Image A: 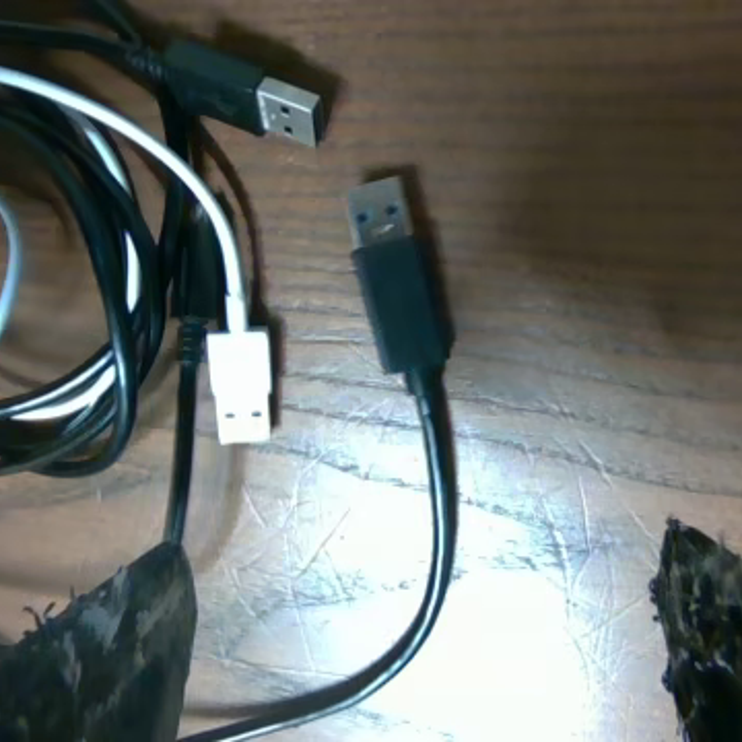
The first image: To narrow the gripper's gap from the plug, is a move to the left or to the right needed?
left
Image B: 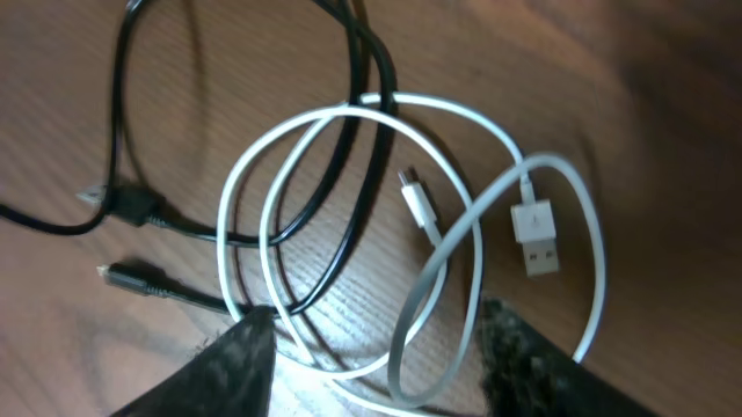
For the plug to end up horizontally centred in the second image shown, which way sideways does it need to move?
left
